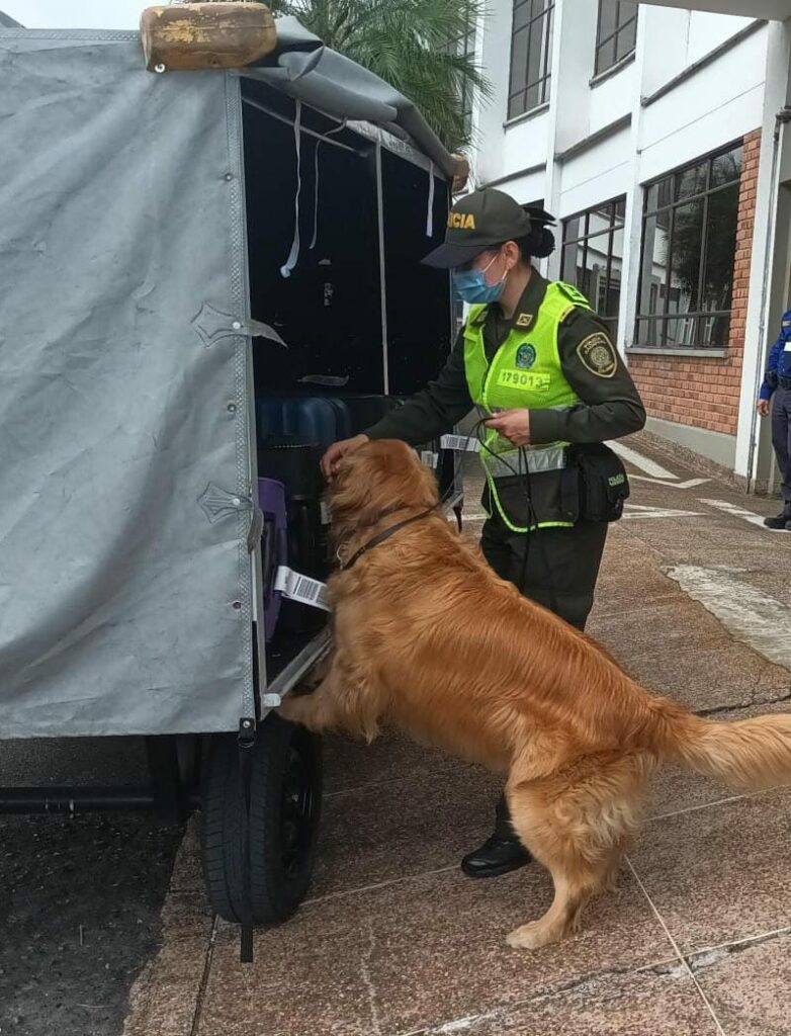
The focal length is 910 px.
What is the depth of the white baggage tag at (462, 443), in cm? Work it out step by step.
Edge pixels: (439, 440), (480, 445)
Actual span ≈ 20.1 cm
Apparent span = √((480 - 439)² + (445 - 440)²) = 41 px
Depth = focal length · actual span / apparent span = 910 · 20.1 / 41 = 446.1 cm
